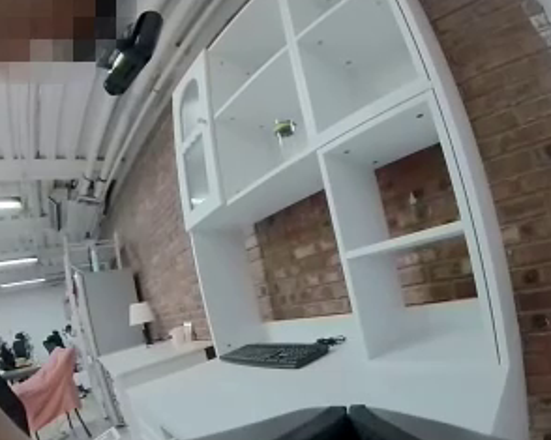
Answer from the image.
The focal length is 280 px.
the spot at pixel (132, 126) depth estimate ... 235.8cm
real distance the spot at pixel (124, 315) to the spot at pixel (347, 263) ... 276.1cm
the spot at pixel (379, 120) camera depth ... 52.1cm
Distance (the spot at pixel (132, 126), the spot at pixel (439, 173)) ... 242.0cm
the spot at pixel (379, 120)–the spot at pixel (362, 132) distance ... 4.3cm
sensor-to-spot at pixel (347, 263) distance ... 57.6cm
